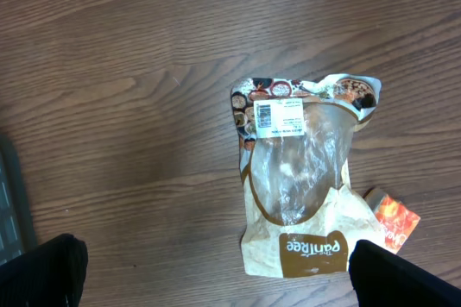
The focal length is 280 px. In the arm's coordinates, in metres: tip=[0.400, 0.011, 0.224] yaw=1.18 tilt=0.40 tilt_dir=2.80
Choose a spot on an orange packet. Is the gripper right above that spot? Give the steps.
Orange packet: pixel (399, 220)
Spot straight below the gripper: (218, 171)
Offset right in the image ≈ 0.193 m
Offset up in the image ≈ -0.047 m
Image right, in the arm's axes = (cos(yaw), sin(yaw)) = (cos(1.18), sin(1.18)) = (0.381, 0.925)
Image up, in the arm's axes = (-sin(yaw), cos(yaw)) = (-0.925, 0.381)
Move = offset right * image right + offset up * image up = 0.193 * (0.381, 0.925) + (-0.047) * (-0.925, 0.381) = (0.117, 0.161) m
New position = tip + move = (0.400, 0.011) + (0.117, 0.161) = (0.517, 0.172) m
Distance to move = sqrt(0.117^2 + 0.161^2) = 0.199 m
Lined up (within 0.02 m)? 0.199 >= 0.02, so no
